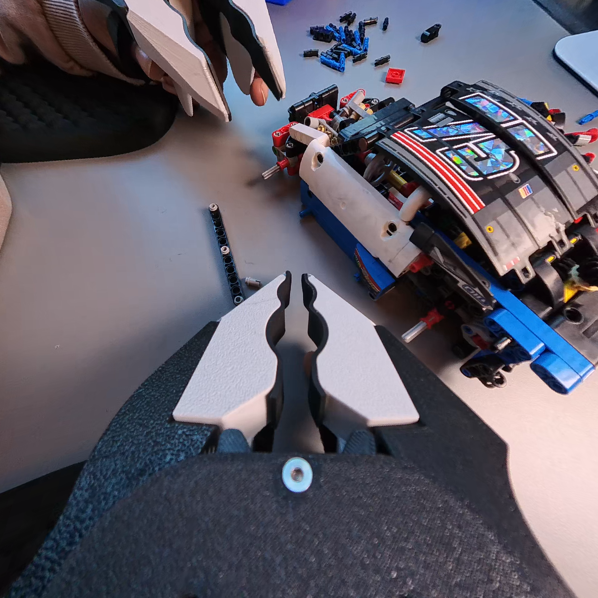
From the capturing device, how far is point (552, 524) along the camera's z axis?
0.391 ft

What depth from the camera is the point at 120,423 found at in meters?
0.06

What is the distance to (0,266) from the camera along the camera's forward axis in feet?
0.61

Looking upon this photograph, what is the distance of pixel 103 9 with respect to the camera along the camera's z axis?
183mm

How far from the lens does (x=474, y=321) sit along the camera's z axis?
13.6 centimetres

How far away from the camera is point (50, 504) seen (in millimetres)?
115

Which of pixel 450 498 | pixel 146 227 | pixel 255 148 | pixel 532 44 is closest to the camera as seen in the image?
pixel 450 498

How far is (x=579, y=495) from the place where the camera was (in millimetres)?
123

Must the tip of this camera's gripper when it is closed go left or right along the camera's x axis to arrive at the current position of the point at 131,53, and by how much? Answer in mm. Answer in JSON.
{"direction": "left", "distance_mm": 134}

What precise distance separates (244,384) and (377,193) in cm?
12.1

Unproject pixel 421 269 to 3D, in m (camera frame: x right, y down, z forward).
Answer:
(0.074, -0.018, 0.151)

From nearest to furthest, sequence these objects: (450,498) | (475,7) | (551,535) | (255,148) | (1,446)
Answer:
(450,498) → (551,535) → (1,446) → (255,148) → (475,7)

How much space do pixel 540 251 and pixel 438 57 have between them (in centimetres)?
27.5

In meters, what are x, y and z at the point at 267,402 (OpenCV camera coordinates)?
(-0.009, 0.029, 0.070)

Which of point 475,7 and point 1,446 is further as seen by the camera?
point 475,7

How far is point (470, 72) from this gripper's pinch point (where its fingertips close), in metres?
0.29

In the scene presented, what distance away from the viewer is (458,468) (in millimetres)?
54

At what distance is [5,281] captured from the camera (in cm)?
18.3

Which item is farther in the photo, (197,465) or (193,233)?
(193,233)

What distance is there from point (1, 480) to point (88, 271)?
12.7 centimetres

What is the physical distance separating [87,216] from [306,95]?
0.23 metres

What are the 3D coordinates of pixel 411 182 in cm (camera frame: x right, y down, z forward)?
(7.5, -7.7, 16.6)

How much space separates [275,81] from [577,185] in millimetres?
158

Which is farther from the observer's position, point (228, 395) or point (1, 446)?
point (1, 446)

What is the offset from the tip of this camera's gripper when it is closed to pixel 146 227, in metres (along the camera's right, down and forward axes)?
(-0.119, -0.042, 0.043)

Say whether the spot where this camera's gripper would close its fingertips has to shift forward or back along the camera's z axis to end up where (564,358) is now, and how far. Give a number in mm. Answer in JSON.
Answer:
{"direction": "back", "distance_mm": 51}

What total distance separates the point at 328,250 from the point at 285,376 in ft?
0.30
